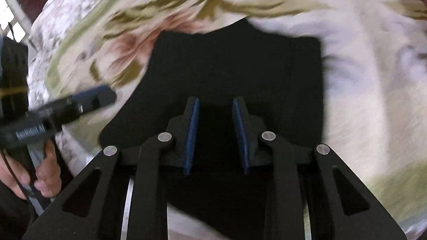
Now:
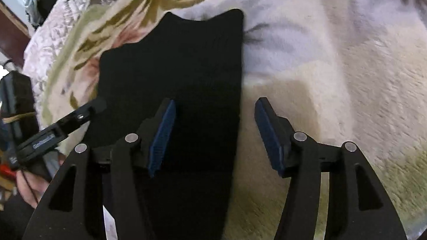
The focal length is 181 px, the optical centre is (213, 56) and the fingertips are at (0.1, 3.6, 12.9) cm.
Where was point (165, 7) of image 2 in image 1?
[225, 9]
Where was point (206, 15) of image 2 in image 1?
[280, 32]
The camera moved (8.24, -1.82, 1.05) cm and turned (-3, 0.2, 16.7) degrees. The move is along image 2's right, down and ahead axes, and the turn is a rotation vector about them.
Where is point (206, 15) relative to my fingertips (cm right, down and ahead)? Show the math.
In image 1: (280, 32)
Lens distortion: small
Corrected for the turn = (280, 32) rotated by (3, -0.2, -16.7) degrees = (269, 4)
Disparity in x = 269 - 206 = 63 px
Pixels from centre = 269 - 213 = 56 px
Depth = (focal length * move right - pixels from centre * move ahead) / disparity = (181 * 8.24 - 56 * 1.05) / 63 = (1491.44 - 58.8) / 63 = 1432.64 / 63 = 22.7 cm
Right of the camera ≈ -1.0 cm
Down from the camera ≈ -5.3 cm
From the fingertips = (right, down, depth) - fingertips = (-1.0, -5.3, 22.7) - (0.1, 3.6, 12.9) = (-1.1, -8.9, 9.8) cm
Would the fingertips close on that exact spot? no
